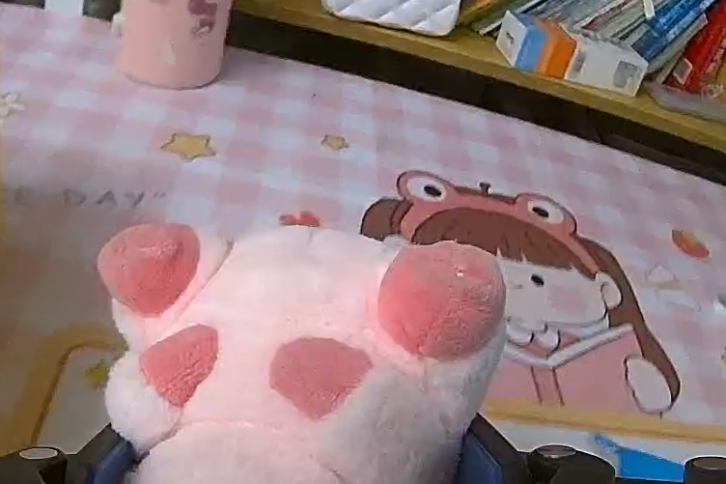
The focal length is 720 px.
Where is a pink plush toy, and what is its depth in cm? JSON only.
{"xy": [297, 386], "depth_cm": 11.1}
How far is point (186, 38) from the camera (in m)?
0.523
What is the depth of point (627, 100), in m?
0.659
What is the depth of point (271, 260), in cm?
12.8
